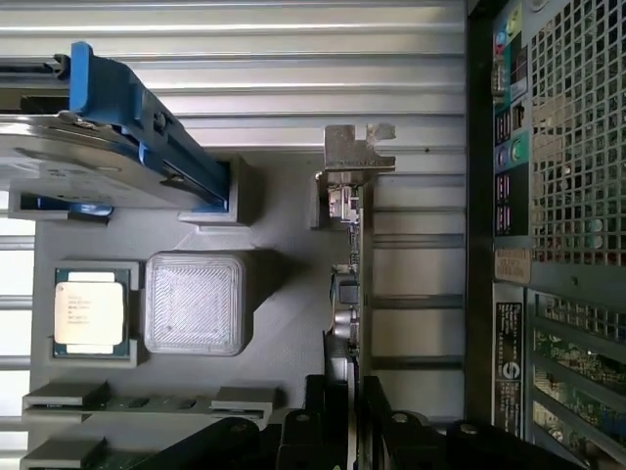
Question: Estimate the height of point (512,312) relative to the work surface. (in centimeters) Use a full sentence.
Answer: Point (512,312) is 1.6 centimetres above the work surface.

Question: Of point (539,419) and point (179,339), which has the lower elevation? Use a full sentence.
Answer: Of point (539,419) and point (179,339), point (539,419) is lower.

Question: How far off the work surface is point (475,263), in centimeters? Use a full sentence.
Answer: Measured up from the work surface, point (475,263) is at 1.5 centimetres.

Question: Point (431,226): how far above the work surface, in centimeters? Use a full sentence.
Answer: Relative to the work surface, the height of point (431,226) is 0.0 centimetres.

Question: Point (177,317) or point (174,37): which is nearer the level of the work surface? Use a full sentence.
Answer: The one that's lower is point (174,37).

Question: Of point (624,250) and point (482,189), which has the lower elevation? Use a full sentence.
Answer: The one that's lower is point (482,189).

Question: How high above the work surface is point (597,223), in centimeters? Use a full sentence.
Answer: Relative to the work surface, the height of point (597,223) is 10.3 centimetres.

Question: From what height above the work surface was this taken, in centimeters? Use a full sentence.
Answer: The camera is 24.8 centimetres above the work surface.

